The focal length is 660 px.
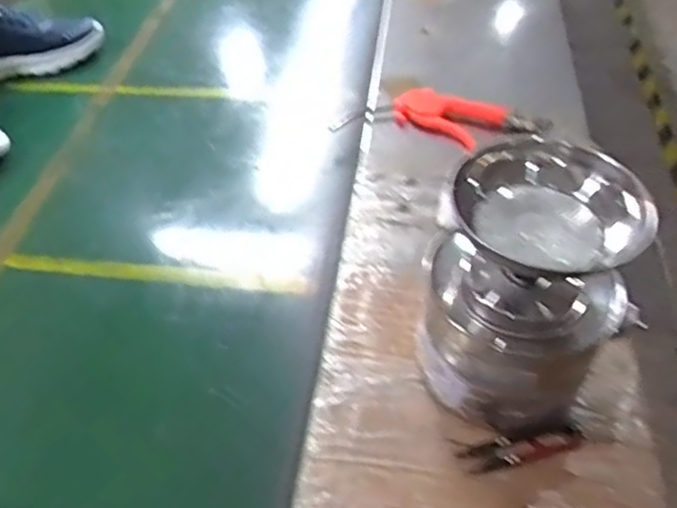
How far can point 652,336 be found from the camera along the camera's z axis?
1272 millimetres

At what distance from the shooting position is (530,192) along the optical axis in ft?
1.60

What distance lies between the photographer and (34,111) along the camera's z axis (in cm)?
90.8

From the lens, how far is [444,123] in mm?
838

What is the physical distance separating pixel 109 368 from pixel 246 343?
0.436 feet

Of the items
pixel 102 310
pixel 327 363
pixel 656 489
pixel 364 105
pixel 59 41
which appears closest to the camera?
pixel 656 489

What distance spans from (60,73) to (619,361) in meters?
0.90

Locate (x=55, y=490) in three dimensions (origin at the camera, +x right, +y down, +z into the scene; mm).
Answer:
(-239, 200, 542)

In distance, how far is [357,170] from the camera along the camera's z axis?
2.603ft

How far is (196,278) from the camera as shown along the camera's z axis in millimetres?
683

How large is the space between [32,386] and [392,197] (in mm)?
423

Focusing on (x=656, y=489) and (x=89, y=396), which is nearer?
(x=656, y=489)

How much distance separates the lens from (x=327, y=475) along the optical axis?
51.2 centimetres

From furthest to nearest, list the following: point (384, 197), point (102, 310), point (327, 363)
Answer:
point (384, 197) > point (102, 310) > point (327, 363)

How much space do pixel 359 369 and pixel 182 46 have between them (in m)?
1.25

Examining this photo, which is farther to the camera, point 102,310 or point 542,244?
point 102,310

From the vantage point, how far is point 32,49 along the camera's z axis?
99.8cm

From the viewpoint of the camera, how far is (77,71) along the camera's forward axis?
3.445ft

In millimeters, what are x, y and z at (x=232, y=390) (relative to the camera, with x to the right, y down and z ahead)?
(-98, 126, 603)

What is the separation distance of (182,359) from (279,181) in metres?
1.45

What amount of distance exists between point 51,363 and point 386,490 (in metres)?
0.34

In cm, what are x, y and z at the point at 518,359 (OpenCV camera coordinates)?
(12.5, 7.4, 46.7)

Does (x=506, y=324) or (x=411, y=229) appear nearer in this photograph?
(x=506, y=324)
